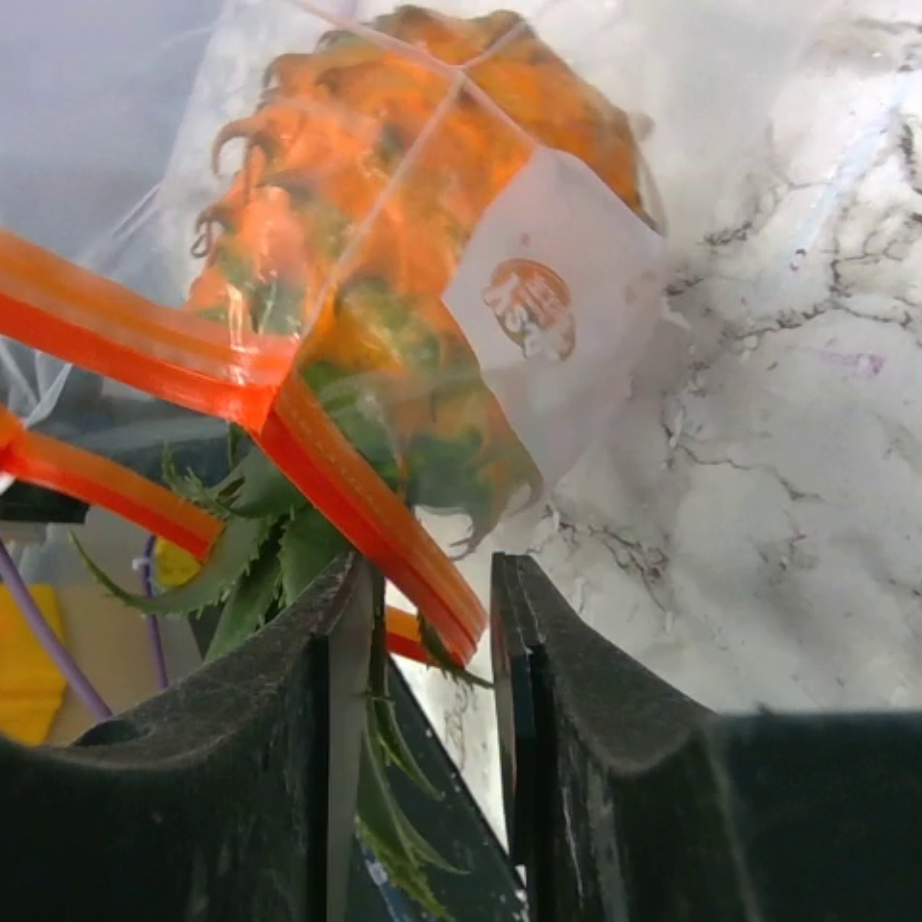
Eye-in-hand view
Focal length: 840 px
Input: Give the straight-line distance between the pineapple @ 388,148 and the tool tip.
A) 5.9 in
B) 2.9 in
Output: B
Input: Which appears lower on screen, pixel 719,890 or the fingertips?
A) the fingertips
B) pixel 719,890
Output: B
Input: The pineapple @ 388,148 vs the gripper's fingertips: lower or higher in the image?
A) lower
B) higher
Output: B
